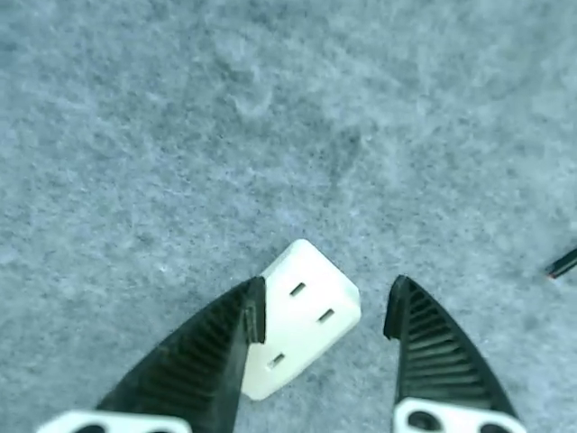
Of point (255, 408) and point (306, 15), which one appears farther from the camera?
point (255, 408)

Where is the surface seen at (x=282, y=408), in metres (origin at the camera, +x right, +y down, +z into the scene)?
(-0.006, 0.070, 0.151)

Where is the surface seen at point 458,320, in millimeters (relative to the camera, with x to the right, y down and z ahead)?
(56, 36, 143)

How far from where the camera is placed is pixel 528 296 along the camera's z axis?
0.462 ft

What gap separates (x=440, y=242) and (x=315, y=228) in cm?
4.2

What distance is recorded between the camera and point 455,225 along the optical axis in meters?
0.14

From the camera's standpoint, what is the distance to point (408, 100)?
0.13 metres

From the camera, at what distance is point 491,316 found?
0.14m

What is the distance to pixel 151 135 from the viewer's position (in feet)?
0.42

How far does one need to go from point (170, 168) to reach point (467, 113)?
0.10 metres

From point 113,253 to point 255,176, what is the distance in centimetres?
5.5

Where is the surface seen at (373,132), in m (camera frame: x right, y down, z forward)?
(0.024, -0.027, 0.129)

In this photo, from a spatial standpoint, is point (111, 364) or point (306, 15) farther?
point (111, 364)

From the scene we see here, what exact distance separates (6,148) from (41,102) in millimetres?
19

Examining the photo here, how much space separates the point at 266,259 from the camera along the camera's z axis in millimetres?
138

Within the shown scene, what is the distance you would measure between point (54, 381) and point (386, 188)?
0.14m

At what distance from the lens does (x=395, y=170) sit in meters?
0.13

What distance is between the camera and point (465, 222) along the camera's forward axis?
13.5cm

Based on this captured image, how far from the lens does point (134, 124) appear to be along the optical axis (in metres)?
0.13

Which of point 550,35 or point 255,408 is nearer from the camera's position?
point 550,35

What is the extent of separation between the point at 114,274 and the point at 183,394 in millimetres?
70
